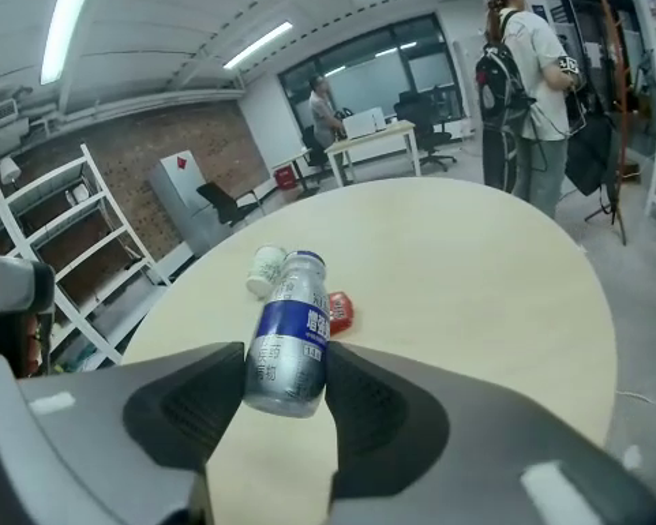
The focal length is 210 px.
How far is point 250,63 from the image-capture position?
306.7 centimetres

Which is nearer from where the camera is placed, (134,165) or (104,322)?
(104,322)

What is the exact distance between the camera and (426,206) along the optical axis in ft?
1.597

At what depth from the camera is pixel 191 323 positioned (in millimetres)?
390

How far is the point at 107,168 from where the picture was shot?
1.608 m

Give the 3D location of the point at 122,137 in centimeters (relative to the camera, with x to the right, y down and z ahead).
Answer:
(-287.3, -180.0, 173.1)

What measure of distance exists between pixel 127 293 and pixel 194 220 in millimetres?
1370

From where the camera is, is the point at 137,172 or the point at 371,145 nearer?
the point at 137,172

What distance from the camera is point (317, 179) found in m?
4.475

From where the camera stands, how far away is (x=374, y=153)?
418.7 cm

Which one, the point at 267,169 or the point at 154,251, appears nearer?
the point at 154,251

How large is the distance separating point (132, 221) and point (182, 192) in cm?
85.1

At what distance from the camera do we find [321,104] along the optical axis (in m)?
2.225

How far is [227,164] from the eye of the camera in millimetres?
3697

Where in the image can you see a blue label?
(289, 333)

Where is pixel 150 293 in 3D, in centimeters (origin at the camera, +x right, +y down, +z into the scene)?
(-217.1, 44.1, 199.1)

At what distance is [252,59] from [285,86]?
1058 millimetres

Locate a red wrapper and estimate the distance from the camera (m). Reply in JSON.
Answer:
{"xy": [338, 310], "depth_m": 0.287}

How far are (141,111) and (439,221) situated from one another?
12.651ft
